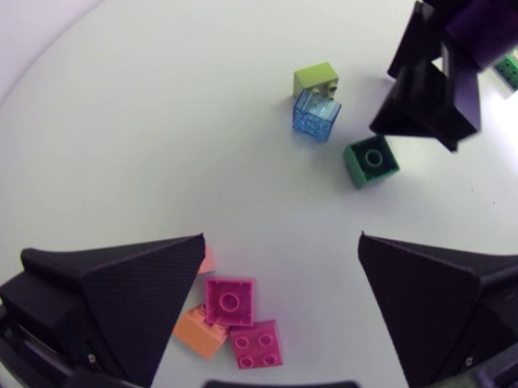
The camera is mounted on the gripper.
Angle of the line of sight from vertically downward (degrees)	14 deg
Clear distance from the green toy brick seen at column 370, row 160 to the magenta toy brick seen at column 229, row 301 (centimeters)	10cm
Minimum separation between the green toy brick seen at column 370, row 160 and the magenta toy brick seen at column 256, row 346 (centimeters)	11cm
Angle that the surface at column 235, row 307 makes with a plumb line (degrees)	84 deg
